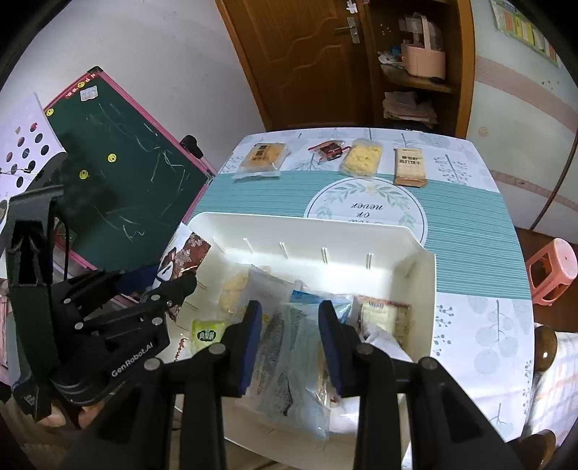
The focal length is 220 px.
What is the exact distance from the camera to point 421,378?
0.189 ft

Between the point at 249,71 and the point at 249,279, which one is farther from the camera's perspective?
the point at 249,71

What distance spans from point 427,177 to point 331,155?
203 millimetres

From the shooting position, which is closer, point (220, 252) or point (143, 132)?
point (220, 252)

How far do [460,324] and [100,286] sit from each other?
1.274ft

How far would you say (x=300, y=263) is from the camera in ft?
1.04

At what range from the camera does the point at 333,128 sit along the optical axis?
20.41 inches

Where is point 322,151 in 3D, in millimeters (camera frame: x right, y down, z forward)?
(69, -208, 435)

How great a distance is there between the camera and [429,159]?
0.38 meters

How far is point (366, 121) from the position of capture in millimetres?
1330

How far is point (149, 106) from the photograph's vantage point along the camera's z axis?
2.248 feet

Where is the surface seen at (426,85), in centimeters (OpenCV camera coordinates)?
(54.9, -65.3, 57.2)

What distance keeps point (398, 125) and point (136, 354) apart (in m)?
1.28

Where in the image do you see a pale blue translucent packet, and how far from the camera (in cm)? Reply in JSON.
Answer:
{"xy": [292, 347], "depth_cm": 18.7}

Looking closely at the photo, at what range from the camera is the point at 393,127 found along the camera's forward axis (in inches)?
37.76

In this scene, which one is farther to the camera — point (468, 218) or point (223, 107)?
point (223, 107)

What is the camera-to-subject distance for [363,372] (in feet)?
0.23

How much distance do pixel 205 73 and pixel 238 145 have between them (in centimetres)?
84.2
